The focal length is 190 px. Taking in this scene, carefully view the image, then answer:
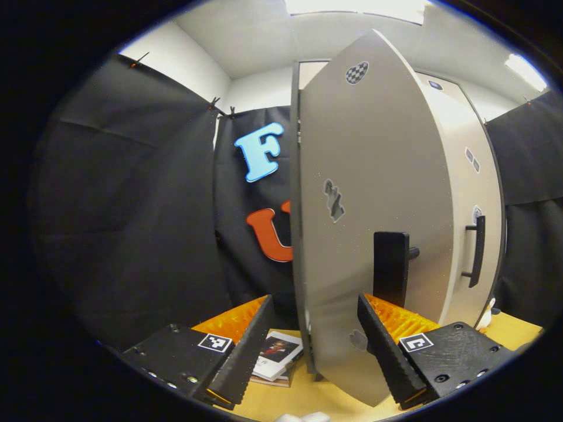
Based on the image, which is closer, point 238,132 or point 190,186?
point 190,186

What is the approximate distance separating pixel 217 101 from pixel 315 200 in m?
1.012

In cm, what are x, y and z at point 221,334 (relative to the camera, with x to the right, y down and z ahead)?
(-3.7, 7.5, 7.8)

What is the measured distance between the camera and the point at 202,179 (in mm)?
845

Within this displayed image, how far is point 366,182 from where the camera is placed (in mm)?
187

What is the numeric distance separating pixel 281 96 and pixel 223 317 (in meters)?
1.661

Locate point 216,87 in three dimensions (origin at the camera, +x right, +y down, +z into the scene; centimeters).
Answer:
(-67.3, -125.8, 129.1)

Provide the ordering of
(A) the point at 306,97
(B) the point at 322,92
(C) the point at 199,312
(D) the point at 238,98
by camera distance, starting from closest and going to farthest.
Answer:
(B) the point at 322,92, (A) the point at 306,97, (C) the point at 199,312, (D) the point at 238,98

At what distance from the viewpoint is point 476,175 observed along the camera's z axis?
0.178 m

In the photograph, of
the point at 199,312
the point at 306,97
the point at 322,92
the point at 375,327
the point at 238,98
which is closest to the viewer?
the point at 375,327

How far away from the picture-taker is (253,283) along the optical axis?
92.2cm

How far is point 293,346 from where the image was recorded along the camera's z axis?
50.4 cm

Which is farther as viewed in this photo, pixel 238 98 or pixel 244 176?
pixel 238 98

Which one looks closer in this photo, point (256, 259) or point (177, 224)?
point (177, 224)

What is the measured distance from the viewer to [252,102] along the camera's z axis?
53.52 inches

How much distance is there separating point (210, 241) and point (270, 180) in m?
0.440

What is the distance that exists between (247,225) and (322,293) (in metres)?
0.709

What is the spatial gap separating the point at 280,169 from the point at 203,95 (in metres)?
1.111

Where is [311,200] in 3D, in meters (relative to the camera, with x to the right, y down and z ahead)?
(0.047, -0.019, 0.288)

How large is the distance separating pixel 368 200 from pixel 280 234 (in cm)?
73.3

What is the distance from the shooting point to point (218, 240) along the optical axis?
928 mm

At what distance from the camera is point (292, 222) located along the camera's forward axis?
316mm

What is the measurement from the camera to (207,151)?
34.37 inches
